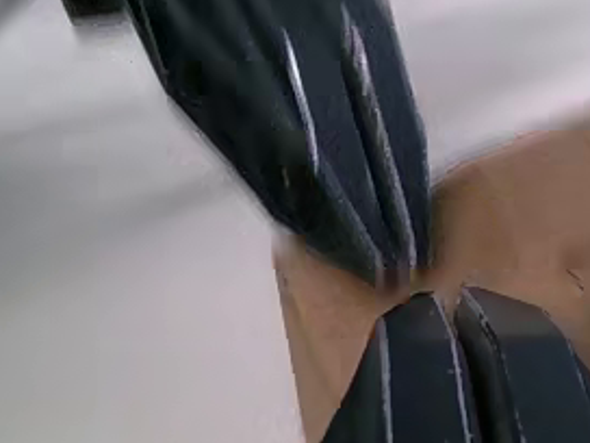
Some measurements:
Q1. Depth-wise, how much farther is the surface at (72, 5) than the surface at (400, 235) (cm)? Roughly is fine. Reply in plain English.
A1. Relative to the surface at (400, 235), the surface at (72, 5) is further back by 3 centimeters.

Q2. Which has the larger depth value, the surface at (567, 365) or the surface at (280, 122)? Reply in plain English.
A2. Depth comparison of the surface at (567, 365) and the surface at (280, 122): the farther is the surface at (280, 122).

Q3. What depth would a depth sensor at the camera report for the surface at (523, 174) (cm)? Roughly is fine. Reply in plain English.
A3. The camera is separated from the surface at (523, 174) by 12 centimeters.

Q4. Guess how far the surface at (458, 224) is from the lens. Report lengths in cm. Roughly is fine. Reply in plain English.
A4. The depth of the surface at (458, 224) is 12 centimeters.

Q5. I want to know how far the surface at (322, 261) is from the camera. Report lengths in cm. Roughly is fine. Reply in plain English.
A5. The camera depth at the surface at (322, 261) is 12 centimeters.

